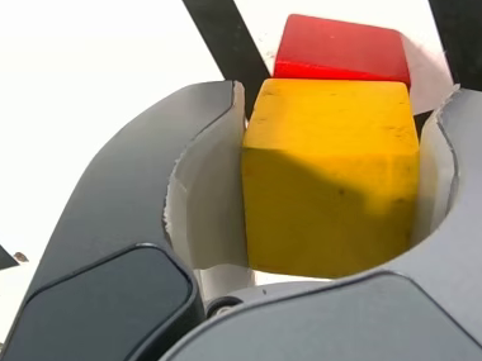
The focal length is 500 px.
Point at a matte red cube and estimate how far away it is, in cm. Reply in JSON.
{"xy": [330, 50], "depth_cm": 15.2}
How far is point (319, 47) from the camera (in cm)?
15.3
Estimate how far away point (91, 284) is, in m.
0.070
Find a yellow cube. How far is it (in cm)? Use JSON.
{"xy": [330, 152], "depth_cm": 11.0}
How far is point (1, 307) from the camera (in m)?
0.312
